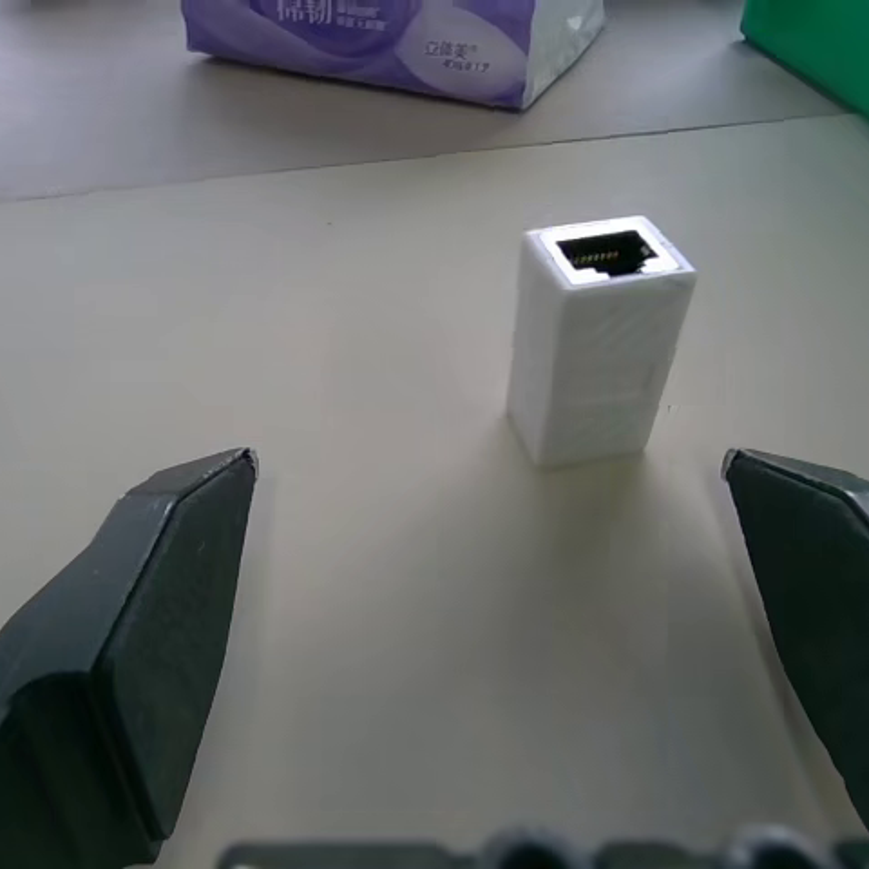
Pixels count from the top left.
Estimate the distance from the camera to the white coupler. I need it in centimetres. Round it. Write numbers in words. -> ten centimetres
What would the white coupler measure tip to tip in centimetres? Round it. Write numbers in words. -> four centimetres
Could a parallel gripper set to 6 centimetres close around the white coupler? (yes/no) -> yes
